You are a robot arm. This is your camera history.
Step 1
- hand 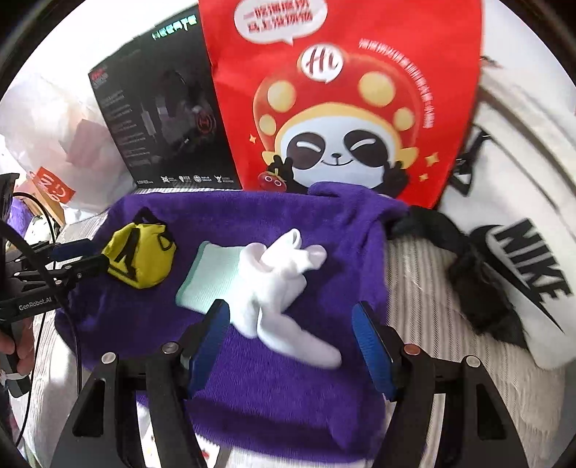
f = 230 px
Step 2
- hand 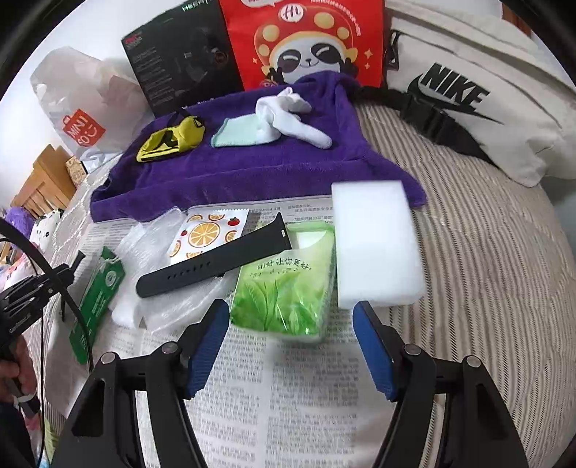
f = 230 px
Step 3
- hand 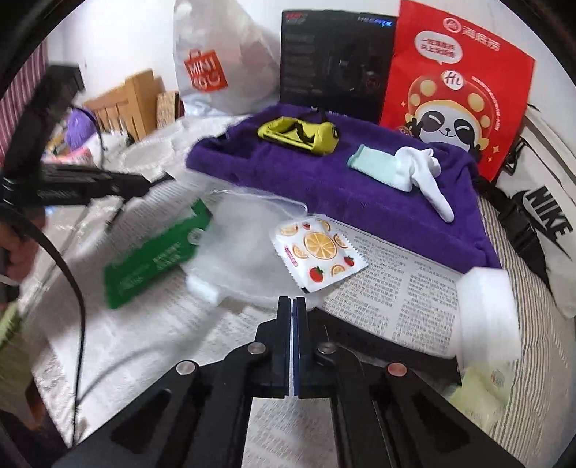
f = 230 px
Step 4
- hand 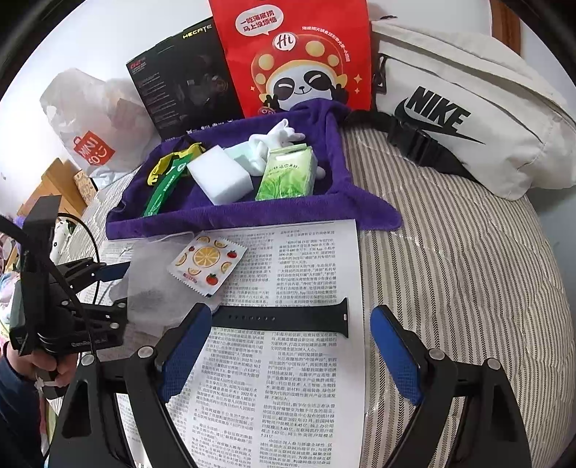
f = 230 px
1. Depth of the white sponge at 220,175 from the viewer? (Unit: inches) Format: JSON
{"estimate_in": 9.6}
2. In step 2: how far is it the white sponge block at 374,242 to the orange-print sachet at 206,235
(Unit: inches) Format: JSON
{"estimate_in": 5.0}
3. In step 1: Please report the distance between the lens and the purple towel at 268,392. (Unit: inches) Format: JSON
{"estimate_in": 5.2}
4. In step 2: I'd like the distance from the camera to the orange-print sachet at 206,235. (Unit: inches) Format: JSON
{"estimate_in": 6.8}
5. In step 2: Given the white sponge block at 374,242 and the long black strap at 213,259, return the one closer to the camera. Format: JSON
{"estimate": "white sponge block"}
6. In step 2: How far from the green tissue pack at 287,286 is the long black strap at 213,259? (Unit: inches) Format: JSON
{"estimate_in": 2.4}
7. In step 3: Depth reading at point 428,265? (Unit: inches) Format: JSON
{"estimate_in": 6.6}
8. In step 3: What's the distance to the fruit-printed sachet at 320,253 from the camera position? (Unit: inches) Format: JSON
{"estimate_in": 6.8}
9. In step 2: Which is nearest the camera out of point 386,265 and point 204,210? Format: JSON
{"estimate": "point 386,265"}
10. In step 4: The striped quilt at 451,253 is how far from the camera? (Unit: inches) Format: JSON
{"estimate_in": 6.9}
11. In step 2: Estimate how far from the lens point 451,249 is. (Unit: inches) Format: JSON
{"estimate_in": 5.6}
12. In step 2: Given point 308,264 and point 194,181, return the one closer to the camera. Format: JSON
{"estimate": "point 308,264"}
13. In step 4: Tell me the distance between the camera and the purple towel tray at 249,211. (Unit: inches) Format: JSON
{"estimate_in": 8.3}
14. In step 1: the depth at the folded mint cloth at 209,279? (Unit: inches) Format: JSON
{"estimate_in": 7.2}
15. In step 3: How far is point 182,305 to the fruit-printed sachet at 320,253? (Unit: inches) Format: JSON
{"estimate_in": 4.4}
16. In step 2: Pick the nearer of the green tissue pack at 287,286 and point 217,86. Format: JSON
{"estimate": "green tissue pack at 287,286"}
